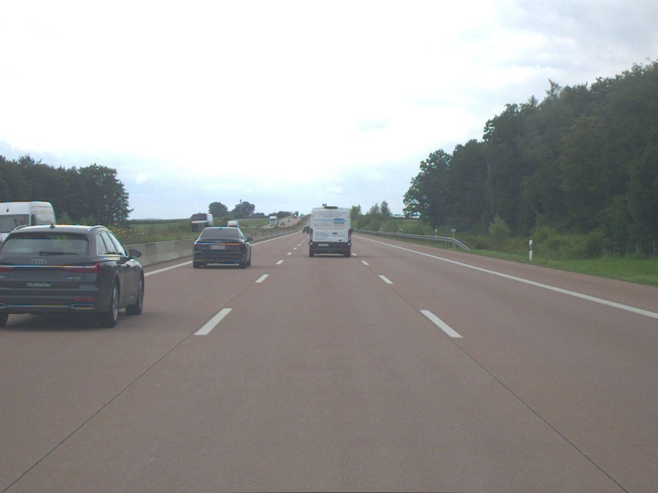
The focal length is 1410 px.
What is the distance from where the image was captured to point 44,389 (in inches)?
511

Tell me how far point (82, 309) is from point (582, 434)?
27.8ft

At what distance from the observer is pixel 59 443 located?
987 centimetres

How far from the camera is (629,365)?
51.2 feet

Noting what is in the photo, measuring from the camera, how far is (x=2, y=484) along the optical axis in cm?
826

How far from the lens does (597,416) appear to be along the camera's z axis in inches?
452

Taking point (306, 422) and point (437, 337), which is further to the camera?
point (437, 337)

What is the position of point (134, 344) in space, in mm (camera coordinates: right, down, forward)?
(-2456, 1231, 17803)

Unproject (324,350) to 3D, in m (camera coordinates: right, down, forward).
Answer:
(-0.05, 1.26, 17.14)

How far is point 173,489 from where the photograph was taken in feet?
26.7

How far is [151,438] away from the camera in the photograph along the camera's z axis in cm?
1006

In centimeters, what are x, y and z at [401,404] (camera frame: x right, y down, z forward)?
(62, 135, 1214)

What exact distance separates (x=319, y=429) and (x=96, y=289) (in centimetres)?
785

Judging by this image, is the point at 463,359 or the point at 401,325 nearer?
the point at 463,359

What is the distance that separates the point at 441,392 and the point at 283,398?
155cm

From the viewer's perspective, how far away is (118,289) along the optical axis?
63.6ft

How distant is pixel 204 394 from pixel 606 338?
8333 millimetres

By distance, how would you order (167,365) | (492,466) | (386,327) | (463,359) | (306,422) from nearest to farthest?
(492,466), (306,422), (167,365), (463,359), (386,327)

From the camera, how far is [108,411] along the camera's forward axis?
1144cm

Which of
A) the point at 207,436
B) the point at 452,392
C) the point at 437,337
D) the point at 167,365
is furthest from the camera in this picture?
the point at 437,337

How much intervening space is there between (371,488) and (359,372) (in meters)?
6.41

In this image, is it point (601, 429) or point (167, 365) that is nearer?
point (601, 429)

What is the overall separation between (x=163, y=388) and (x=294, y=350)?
4.19 metres
